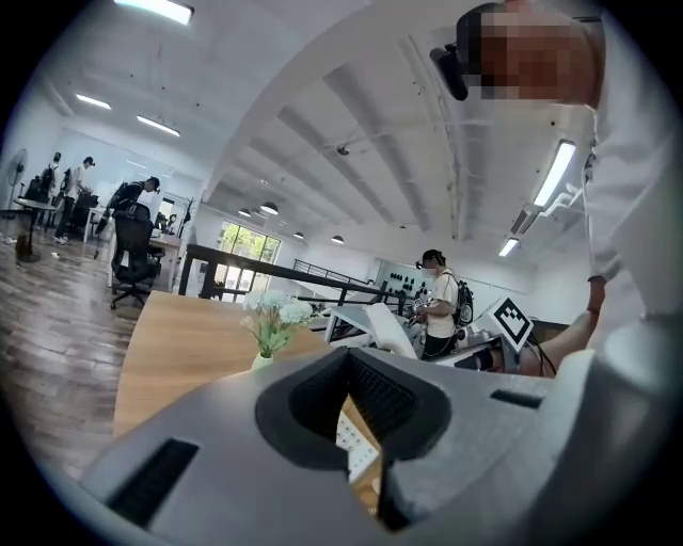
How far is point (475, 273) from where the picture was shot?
4395 mm

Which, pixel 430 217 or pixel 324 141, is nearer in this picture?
pixel 324 141

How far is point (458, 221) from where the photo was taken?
370.0cm

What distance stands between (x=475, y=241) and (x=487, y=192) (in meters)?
2.679

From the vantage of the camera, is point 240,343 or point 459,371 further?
point 240,343

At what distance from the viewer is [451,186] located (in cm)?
259.5

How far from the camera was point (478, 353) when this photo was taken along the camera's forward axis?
0.464 ft

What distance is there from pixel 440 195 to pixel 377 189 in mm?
1800

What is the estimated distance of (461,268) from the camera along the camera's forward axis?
4657 mm

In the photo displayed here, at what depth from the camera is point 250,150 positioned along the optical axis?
11.236 feet

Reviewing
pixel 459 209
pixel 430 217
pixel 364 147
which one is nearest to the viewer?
pixel 364 147

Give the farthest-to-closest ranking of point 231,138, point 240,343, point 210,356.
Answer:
point 231,138
point 240,343
point 210,356

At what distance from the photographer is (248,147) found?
10.683 feet

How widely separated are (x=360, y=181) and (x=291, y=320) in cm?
478.4

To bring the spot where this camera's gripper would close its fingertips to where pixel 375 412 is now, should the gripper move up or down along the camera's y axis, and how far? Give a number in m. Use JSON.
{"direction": "down", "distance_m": 0.030}

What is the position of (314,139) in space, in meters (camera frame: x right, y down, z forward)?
(-0.652, -2.853, 2.914)

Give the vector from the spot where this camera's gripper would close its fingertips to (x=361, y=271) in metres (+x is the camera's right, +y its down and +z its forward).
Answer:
(0.647, 0.011, 6.045)

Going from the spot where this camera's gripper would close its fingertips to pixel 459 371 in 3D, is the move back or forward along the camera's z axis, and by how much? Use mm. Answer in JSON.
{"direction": "back", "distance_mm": 49}

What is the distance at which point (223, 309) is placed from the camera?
0.712 m

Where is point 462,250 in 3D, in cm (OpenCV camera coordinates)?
(401.2, -66.8, 473.0)

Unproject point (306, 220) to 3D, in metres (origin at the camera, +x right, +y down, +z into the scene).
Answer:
(-1.606, -2.134, 6.655)

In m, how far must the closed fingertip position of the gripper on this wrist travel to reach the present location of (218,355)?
0.550

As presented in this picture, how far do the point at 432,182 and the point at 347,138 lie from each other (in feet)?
6.927

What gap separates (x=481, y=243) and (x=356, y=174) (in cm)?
462.9

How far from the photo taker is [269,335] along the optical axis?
0.335 m

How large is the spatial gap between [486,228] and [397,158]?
3.244 meters

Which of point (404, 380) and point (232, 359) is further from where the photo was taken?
point (232, 359)
